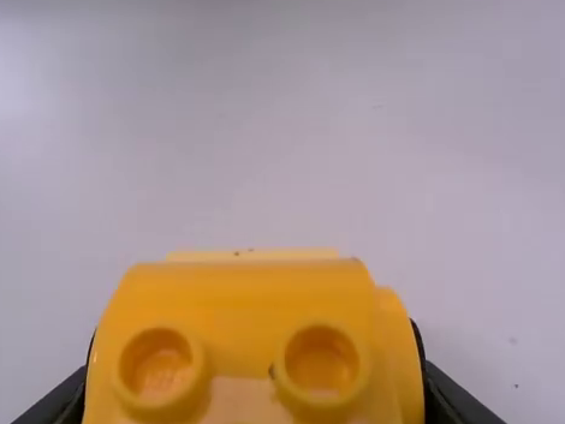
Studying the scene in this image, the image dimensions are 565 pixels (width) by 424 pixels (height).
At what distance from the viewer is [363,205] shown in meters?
0.146

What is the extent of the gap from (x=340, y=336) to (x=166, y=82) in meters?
0.152

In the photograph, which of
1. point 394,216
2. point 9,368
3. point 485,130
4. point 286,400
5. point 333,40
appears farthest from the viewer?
point 333,40

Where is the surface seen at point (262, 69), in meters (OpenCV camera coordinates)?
(-0.008, -0.059, 0.196)

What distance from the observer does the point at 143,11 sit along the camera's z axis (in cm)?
23.1

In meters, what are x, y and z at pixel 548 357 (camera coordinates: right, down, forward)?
(0.063, 0.034, 0.114)

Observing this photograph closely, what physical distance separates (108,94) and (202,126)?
4.6 centimetres

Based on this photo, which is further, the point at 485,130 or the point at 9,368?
the point at 485,130

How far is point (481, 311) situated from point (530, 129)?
81 mm

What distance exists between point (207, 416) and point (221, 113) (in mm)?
131

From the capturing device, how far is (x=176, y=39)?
21.3 centimetres

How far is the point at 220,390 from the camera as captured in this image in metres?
0.064

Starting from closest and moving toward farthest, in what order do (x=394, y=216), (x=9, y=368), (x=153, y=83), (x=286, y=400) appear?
(x=286, y=400) < (x=9, y=368) < (x=394, y=216) < (x=153, y=83)

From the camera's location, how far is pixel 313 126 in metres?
0.171

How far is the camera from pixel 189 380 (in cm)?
6.2

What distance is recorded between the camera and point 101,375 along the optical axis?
0.067 m

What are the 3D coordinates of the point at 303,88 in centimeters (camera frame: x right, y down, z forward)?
(0.8, -4.9, 18.7)

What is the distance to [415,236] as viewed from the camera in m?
0.138

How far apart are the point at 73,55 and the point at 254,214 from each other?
0.413ft

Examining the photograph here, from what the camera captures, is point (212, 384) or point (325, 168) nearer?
point (212, 384)

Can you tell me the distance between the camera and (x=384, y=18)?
0.223 meters

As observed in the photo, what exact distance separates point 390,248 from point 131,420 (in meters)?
0.090

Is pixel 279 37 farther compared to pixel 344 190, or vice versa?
pixel 279 37
